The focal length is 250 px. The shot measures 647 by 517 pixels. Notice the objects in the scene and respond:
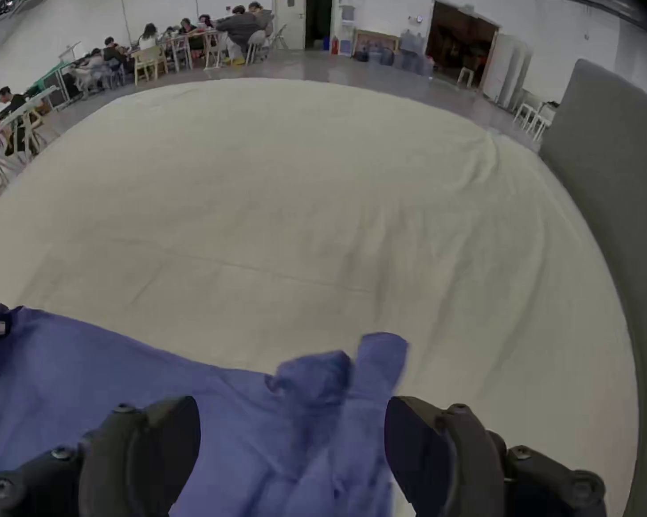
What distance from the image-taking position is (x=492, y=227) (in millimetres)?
356

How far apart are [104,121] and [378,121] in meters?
0.95

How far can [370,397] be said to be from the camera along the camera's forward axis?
19.2 centimetres

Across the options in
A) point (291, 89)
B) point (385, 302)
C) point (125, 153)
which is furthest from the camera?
point (291, 89)

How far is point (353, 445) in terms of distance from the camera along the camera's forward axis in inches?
6.44

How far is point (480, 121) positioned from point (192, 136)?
3.86m

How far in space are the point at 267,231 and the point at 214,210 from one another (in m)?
0.09

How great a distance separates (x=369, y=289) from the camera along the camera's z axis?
25.8 centimetres

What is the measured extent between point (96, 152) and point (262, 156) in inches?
19.28

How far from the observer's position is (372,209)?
338 mm

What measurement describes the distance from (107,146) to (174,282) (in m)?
0.56

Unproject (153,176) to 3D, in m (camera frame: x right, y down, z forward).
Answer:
(-0.289, -0.154, 0.359)

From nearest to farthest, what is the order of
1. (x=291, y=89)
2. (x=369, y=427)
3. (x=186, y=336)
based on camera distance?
(x=369, y=427) < (x=186, y=336) < (x=291, y=89)

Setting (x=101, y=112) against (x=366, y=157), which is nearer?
(x=366, y=157)

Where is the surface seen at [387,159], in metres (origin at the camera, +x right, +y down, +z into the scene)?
(0.120, -0.183, 0.436)

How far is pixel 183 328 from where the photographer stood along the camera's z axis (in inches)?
8.19

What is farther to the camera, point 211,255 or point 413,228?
point 413,228

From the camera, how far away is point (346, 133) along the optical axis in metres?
0.49

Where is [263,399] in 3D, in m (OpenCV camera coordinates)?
(-0.049, 0.118, 0.184)

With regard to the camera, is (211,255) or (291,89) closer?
(211,255)

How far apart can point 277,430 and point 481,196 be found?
485 millimetres

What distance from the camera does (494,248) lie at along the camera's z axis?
0.33 meters

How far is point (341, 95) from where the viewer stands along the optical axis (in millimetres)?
687
